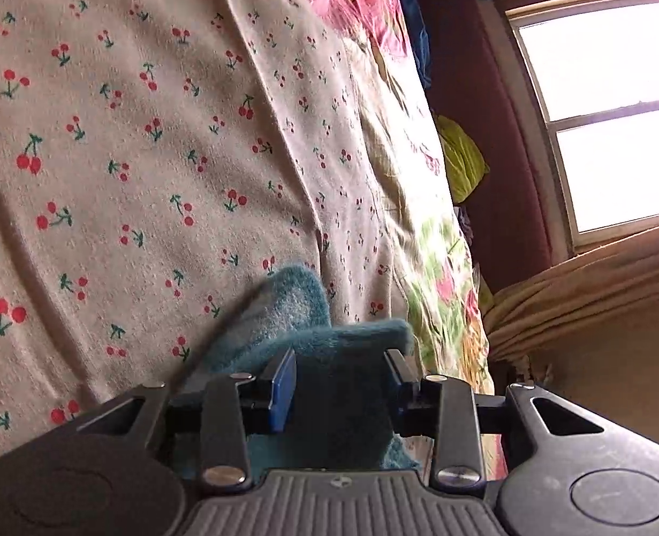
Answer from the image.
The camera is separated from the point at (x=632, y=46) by 1529 millimeters.
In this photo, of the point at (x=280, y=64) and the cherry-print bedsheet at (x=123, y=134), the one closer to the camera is the cherry-print bedsheet at (x=123, y=134).
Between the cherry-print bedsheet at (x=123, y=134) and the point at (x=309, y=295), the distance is 136 millimeters.
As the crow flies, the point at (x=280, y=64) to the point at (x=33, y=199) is 222 millimeters.
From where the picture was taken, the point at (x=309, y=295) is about 231 millimeters away.
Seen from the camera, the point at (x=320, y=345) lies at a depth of 157 millimeters.
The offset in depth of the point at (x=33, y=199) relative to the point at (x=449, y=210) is -801 millimeters.
